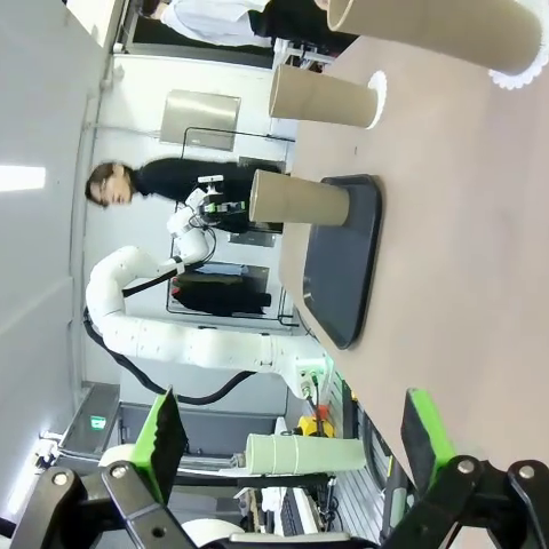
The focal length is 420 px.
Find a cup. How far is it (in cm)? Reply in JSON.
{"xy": [283, 199], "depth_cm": 64.1}
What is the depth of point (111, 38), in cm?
408.4
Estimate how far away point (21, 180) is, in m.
2.744
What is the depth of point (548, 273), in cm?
24.9
